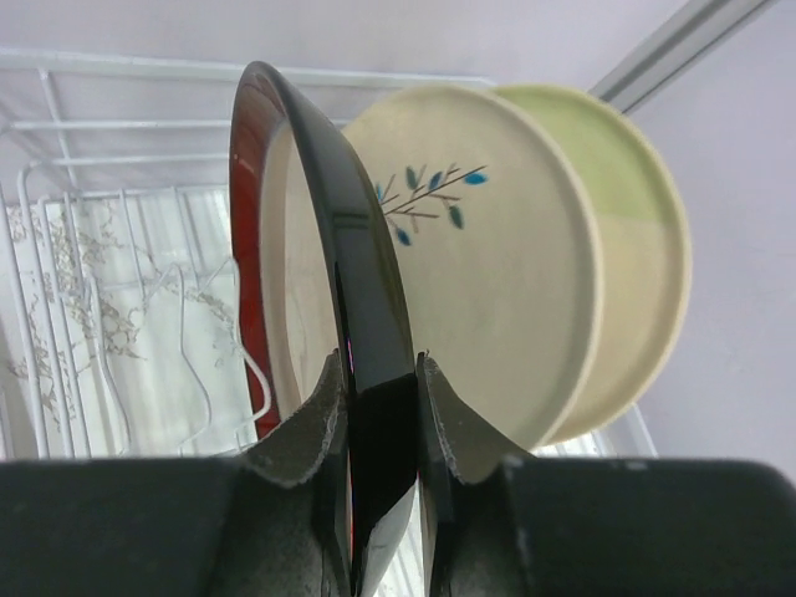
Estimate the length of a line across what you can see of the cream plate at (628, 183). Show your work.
Real size ≈ 16.5 cm
Edge pixels: (580, 92), (629, 405)
Size in pixels = √((629 − 580)² + (405 − 92)²) = 317 px
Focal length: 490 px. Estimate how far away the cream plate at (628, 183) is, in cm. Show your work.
Distance from the camera = focal length × real size ÷ size in pixels = 490 × 16.5 ÷ 317 = 25.5 cm
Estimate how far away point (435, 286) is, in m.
0.256
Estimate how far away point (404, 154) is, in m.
0.264
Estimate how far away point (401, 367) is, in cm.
12.0
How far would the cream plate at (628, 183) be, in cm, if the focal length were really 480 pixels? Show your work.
Distance from the camera = focal length × real size ÷ size in pixels = 480 × 16.5 ÷ 317 = 25.0 cm
